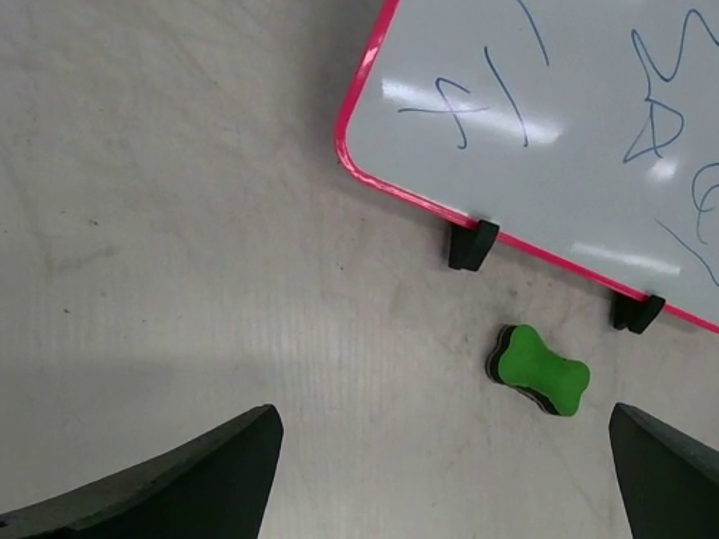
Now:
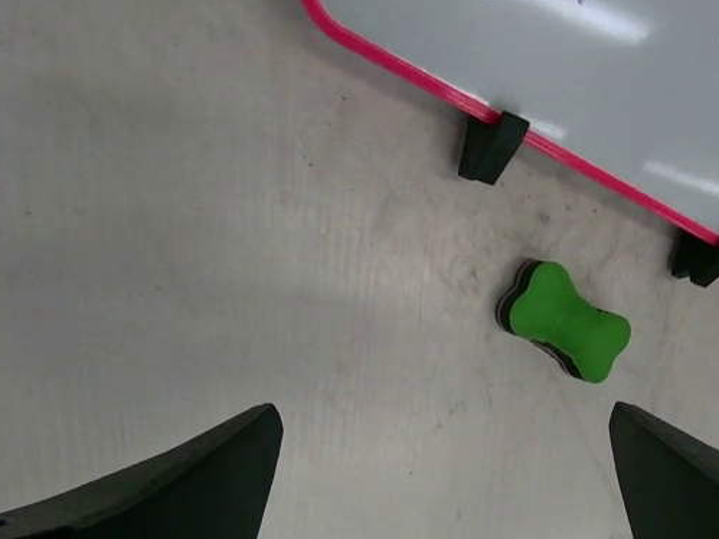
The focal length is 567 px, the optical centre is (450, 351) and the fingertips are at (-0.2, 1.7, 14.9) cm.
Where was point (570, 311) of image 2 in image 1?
[542, 361]
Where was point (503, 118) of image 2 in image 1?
[480, 225]
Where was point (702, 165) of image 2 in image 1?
[623, 244]
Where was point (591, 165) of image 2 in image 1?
[544, 250]
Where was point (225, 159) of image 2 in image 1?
[281, 270]
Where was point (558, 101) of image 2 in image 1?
[517, 209]
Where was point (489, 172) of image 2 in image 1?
[473, 262]
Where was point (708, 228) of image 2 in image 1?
[634, 288]
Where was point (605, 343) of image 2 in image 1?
[572, 384]
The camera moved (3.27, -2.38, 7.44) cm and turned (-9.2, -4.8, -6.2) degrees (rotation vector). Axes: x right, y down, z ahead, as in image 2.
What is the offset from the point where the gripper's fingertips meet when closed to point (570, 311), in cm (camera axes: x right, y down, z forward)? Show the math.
Match in image 1: (542, 361)
Lens distortion: small
With the camera's turn undone = (542, 361) rotated by (9.2, 4.8, 6.2) degrees = (596, 282)
Disparity in y = 282 - 311 = -29 px
Pixels from centre = 282 - 351 = -69 px
Depth = (focal length * move down - pixels from centre * move ahead) / disparity = (567 * (-2.38) - (-69) * 7.44) / (-29) = (-1349.46 - (-513.36)) / (-29) = -836.1 / (-29) = 28.8 cm
Right of the camera = (x - centre x) * depth / focal length = (570 - 450) * 28.8 / 567 = 6.1 cm
Down from the camera = (y - centre y) * depth / focal length = (311 - 351) * 28.8 / 567 = -2.0 cm
Offset = (right, down, depth) - fingertips = (6.1, -2.0, 28.8) - (-0.2, 1.7, 14.9) = (6.3, -3.7, 13.9) cm
Between the fingers? no
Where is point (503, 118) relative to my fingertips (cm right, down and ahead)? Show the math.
Match in image 1: (480, 225)
Lens distortion: small
With the camera's turn undone = (480, 225) rotated by (9.2, 4.8, 6.2) degrees = (550, 130)
Disparity in x = 550 - 503 = 47 px
Pixels from centre = 550 - 450 = 100 px
Depth = (focal length * move right - pixels from centre * move ahead) / disparity = (567 * 3.27 - 100 * 7.44) / 47 = (1854.09 - 744) / 47 = 1110.09 / 47 = 23.6 cm
Right of the camera = (x - centre x) * depth / focal length = (503 - 450) * 23.6 / 567 = 2.2 cm
Down from the camera = (y - centre y) * depth / focal length = (118 - 351) * 23.6 / 567 = -9.7 cm
Offset = (right, down, depth) - fingertips = (2.2, -9.7, 23.6) - (-0.2, 1.7, 14.9) = (2.4, -11.4, 8.7) cm
Between the fingers? no
